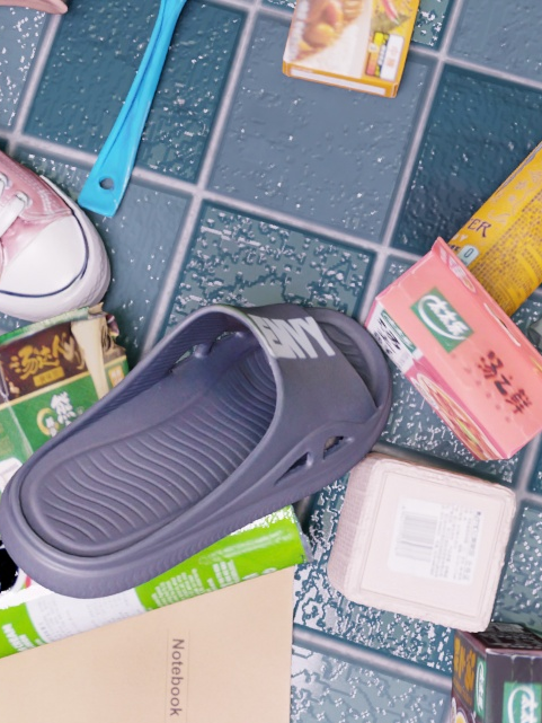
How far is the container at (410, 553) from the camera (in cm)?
58.8
